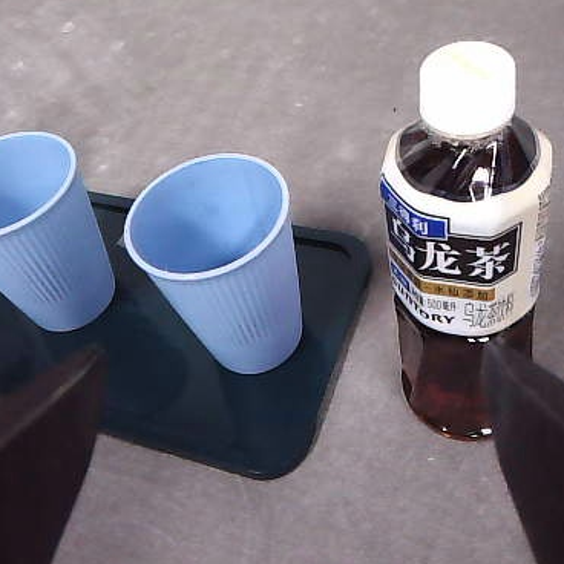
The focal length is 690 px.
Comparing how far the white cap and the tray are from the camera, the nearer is the white cap.
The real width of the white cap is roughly 2.9 centimeters.
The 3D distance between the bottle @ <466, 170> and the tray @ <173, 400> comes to 23.3 centimeters.
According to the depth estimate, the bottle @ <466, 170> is 23.0 centimeters from the camera.
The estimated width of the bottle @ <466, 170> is 5.5 centimeters.
